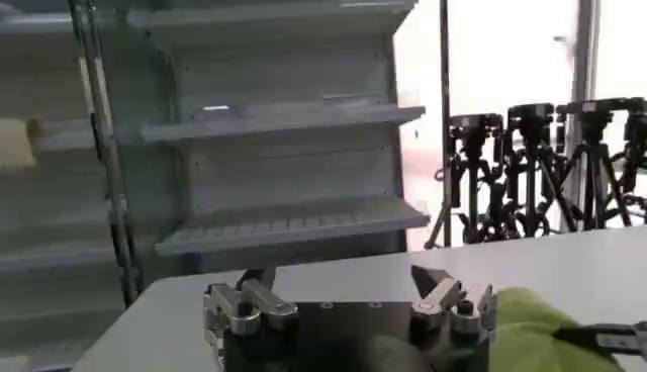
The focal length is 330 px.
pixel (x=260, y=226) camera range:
1.152 m.
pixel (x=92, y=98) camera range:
0.865 m.
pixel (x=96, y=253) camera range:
1.018 m.
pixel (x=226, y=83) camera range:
1.353 m.
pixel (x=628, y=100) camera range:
1.201 m.
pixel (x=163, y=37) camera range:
1.109 m.
